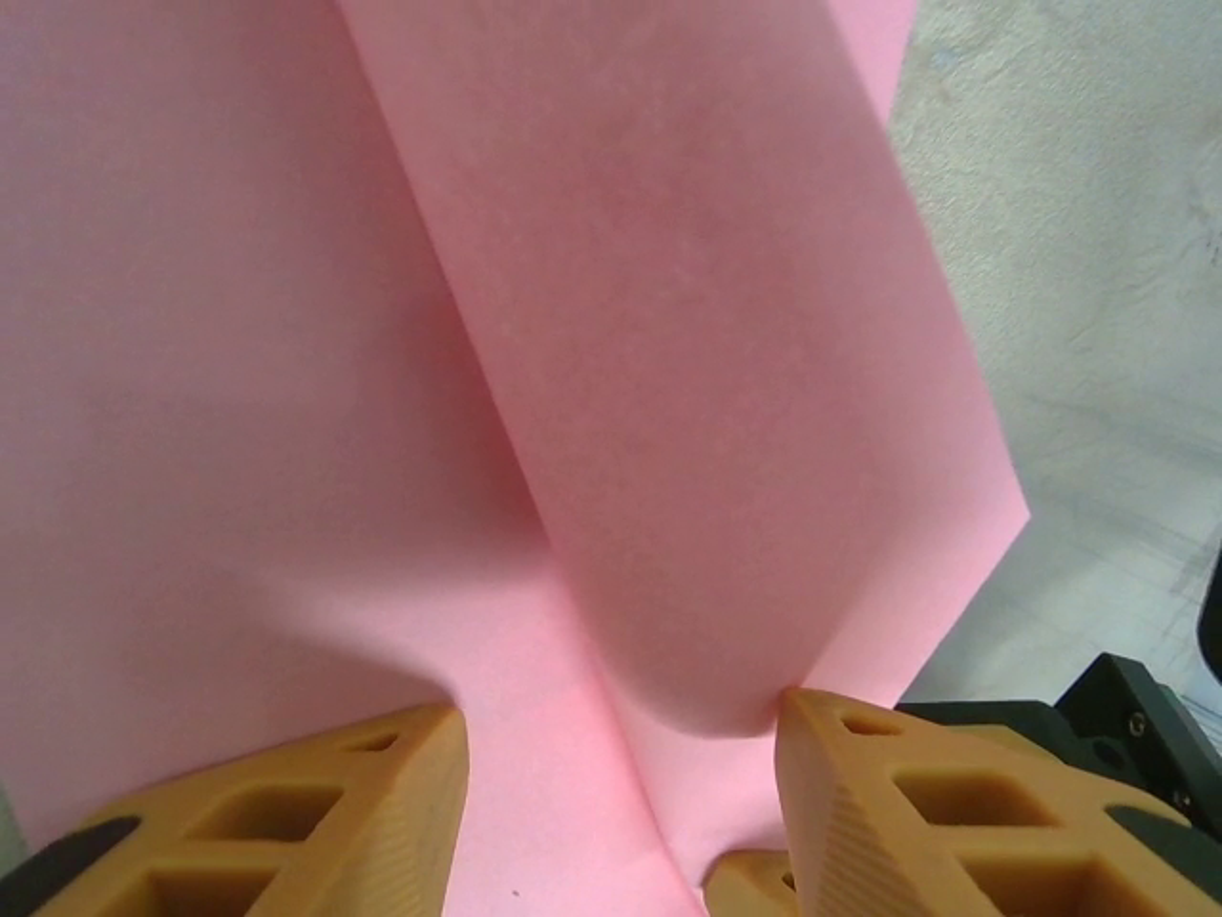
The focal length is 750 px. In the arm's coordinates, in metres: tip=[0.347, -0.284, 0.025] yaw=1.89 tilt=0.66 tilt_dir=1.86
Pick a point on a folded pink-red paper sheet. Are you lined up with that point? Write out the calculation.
Folded pink-red paper sheet: pixel (573, 383)
Where the gripper would land, going straight down: (574, 689)
Error right in the picture ≈ -0.001 m
Error up in the picture ≈ 0.045 m
Picture right, in the arm's axes = (cos(yaw), sin(yaw)) = (cos(1.89), sin(1.89)) = (-0.314, 0.949)
Picture up, in the arm's axes = (-sin(yaw), cos(yaw)) = (-0.949, -0.314)
Move = error right × picture right + error up × picture up = -0.001 × (-0.314, 0.949) + 0.045 × (-0.949, -0.314) = (-0.042, -0.015) m
Goal = tip + move = (0.347, -0.284) + (-0.042, -0.015) = (0.305, -0.299) m
Distance to move = √((-0.042)² + (-0.015)²) = 0.045 m
Lined up (within 0.02 m)? 0.045 ≥ 0.02, so no
